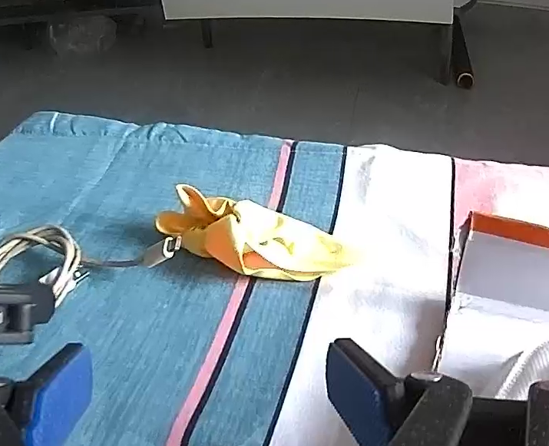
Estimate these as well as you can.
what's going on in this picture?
a gripper with blue pads is over a striped blue, white and pink fabric with a crumpled yellow cloth, a coiled cable and an open box on it.
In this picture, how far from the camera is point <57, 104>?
~123.6 cm
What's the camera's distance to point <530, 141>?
~100.0 cm
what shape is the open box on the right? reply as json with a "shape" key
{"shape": "rectangular"}
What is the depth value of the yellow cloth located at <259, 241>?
~28.5 cm
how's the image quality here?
a bit soft and grainy
